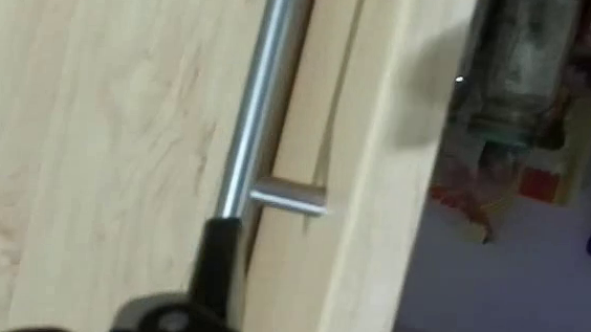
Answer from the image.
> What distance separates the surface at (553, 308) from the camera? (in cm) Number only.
66
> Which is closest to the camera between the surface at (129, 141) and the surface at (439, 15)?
surface at (439, 15)
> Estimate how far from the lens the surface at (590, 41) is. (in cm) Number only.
49
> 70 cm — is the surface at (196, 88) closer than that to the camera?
yep
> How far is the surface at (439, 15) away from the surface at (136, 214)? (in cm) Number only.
21
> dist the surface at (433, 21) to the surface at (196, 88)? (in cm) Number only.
14
